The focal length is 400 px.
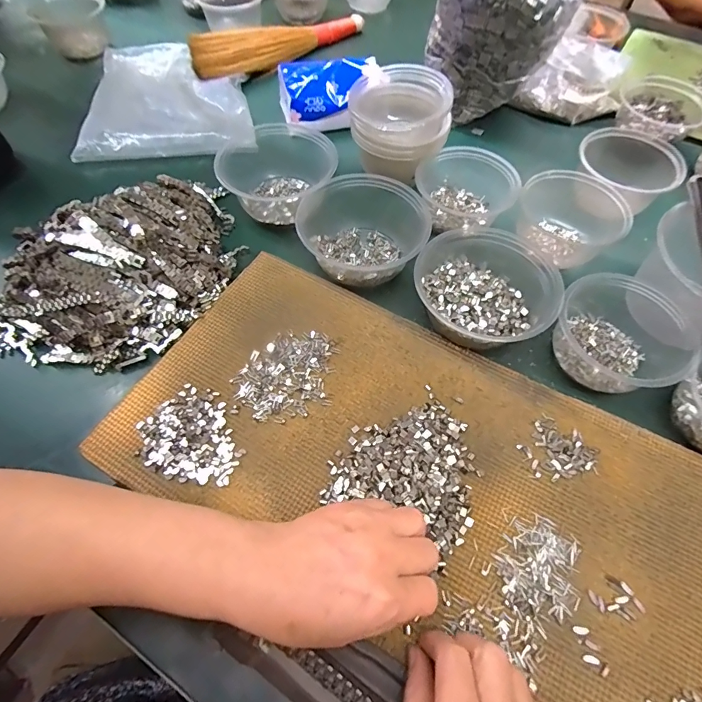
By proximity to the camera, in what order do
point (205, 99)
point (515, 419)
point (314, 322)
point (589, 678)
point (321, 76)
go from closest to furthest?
point (589, 678) < point (515, 419) < point (314, 322) < point (321, 76) < point (205, 99)

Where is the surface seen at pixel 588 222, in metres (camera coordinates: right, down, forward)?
(0.286, -0.155, 0.479)

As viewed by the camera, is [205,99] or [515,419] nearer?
[515,419]

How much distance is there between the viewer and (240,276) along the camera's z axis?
43.2 cm

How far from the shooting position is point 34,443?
1.145ft

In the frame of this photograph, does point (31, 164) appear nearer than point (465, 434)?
No

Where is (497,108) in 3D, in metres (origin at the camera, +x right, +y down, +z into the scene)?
(0.214, -0.354, 0.580)

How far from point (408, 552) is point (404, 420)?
12.1cm

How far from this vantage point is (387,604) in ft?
0.730

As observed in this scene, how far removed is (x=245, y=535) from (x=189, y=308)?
244 millimetres

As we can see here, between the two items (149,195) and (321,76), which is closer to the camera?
(149,195)

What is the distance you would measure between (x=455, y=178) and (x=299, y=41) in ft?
1.302

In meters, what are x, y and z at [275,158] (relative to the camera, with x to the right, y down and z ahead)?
(-0.108, -0.274, 0.566)

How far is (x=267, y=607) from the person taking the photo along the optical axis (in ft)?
0.714

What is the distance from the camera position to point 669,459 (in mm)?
343

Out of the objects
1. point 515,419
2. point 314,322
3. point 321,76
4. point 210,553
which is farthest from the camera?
point 321,76

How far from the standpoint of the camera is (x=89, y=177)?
54.3 centimetres

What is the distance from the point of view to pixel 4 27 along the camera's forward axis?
73.7 cm

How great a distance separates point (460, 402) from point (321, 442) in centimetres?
13.4

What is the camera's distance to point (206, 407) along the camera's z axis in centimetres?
35.2

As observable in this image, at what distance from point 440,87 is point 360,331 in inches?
11.37

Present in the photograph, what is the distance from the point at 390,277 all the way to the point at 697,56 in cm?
69.9

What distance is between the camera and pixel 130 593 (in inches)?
8.77
